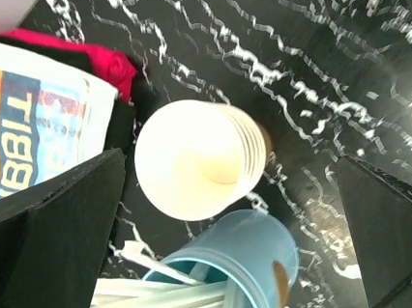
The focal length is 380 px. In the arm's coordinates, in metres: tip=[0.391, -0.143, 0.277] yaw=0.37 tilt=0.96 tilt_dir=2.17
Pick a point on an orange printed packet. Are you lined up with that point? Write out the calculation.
Orange printed packet: pixel (12, 129)
Where the gripper would land if lowered vertically: (308, 145)
Error right in the image ≈ -0.346 m
Error up in the image ≈ 0.014 m
Image right, in the arm's axes = (cos(yaw), sin(yaw)) = (cos(0.37), sin(0.37)) = (0.932, 0.362)
Image up, in the arm's axes = (-sin(yaw), cos(yaw)) = (-0.362, 0.932)
Move = error right × image right + error up × image up = -0.346 × (0.932, 0.362) + 0.014 × (-0.362, 0.932) = (-0.328, -0.112) m
Target = tip + move = (0.391, -0.143) + (-0.328, -0.112) = (0.063, -0.255) m
Distance to move = √((-0.328)² + (-0.112)²) = 0.347 m
Lined up (within 0.02 m)? 0.347 ≥ 0.02, so no
